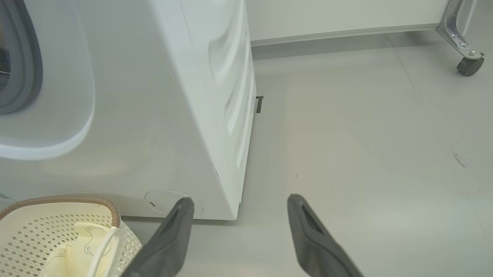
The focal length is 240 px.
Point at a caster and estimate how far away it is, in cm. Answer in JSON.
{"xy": [469, 65], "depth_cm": 58.8}
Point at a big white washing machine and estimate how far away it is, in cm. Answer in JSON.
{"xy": [103, 108], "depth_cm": 25.7}
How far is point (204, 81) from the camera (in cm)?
27.6
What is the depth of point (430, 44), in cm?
70.9
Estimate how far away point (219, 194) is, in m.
0.370
